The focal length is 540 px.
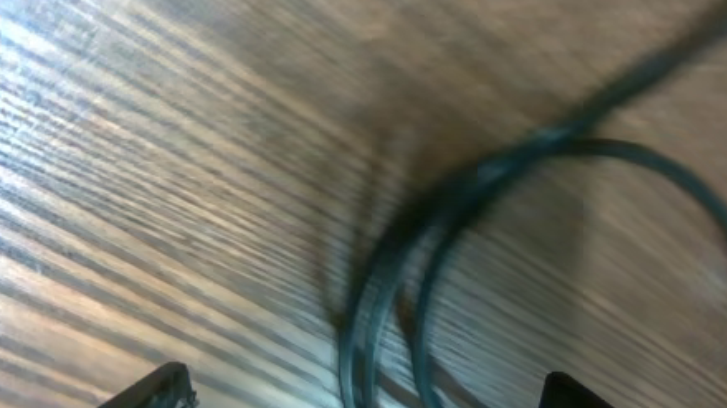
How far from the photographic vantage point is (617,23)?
0.099 m

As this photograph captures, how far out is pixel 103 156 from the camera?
0.091 metres

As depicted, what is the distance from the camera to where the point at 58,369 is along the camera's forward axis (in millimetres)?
106

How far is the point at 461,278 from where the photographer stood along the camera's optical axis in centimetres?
11.5

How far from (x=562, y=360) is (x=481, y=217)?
4.8 cm

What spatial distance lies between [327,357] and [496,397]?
0.149 ft

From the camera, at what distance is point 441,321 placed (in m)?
0.119

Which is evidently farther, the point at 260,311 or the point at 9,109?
the point at 260,311

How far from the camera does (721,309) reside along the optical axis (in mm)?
134

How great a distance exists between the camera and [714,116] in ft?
0.366

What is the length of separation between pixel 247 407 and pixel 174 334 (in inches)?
0.97

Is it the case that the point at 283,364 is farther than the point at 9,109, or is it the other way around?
the point at 283,364

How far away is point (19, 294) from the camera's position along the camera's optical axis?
0.322ft

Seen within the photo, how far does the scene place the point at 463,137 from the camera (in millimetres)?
103

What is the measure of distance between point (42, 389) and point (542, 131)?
112mm

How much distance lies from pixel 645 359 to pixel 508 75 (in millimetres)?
87

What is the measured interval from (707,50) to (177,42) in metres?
0.100

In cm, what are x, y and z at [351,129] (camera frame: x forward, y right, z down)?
(9.8, -0.2, -1.3)

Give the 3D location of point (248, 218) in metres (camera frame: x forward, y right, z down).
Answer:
(0.101, -0.021, 0.003)

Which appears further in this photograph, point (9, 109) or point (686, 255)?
point (686, 255)

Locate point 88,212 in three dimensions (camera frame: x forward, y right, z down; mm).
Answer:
(95, -48, 1)
